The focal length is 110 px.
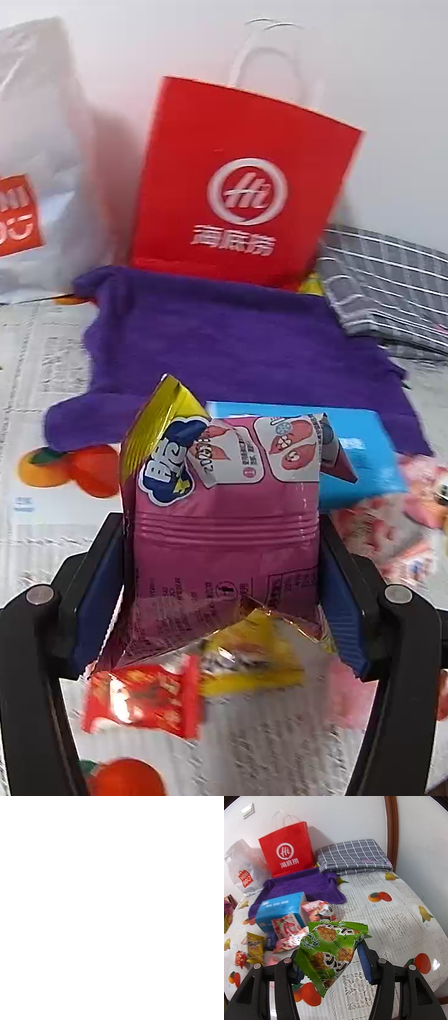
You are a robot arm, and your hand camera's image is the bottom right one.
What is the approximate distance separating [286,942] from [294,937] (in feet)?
0.078

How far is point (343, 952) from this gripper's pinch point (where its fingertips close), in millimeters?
43

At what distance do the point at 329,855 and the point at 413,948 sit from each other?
0.496 metres

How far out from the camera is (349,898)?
0.335 metres

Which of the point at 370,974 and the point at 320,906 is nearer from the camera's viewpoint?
the point at 370,974

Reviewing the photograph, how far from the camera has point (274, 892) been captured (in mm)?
430

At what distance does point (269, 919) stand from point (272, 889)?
0.906 feet

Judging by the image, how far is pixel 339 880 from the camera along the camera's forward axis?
41.3 centimetres

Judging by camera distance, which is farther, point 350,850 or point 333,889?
point 350,850

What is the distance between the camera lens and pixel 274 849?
1.222 feet

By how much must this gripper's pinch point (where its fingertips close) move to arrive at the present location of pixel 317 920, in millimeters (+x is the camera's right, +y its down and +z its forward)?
(-40, -16, 96)

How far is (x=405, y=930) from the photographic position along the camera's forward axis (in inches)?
8.74

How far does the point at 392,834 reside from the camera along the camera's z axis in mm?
446

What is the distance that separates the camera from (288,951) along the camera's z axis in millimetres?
220

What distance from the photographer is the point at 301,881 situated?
1.472 feet

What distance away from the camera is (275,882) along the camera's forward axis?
471 mm

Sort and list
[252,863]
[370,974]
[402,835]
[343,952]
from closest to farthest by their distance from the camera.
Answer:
1. [370,974]
2. [343,952]
3. [252,863]
4. [402,835]

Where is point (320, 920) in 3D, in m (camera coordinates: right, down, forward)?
(-0.034, 0.026, 0.227)

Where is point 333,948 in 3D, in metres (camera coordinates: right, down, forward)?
(-0.002, 0.034, 0.085)

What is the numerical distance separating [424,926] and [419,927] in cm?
2.3

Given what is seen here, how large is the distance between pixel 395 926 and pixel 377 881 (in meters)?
0.215

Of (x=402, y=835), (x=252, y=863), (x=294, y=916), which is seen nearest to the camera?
(x=294, y=916)

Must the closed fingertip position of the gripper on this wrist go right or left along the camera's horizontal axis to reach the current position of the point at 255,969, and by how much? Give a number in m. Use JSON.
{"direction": "left", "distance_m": 0.061}

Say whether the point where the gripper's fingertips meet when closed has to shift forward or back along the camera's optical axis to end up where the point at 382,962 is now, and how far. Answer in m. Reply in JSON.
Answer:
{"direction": "back", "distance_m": 0.059}

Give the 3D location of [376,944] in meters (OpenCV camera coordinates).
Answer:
(0.090, 0.079, 0.212)

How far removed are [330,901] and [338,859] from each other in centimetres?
23.1

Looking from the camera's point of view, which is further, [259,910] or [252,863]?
[252,863]
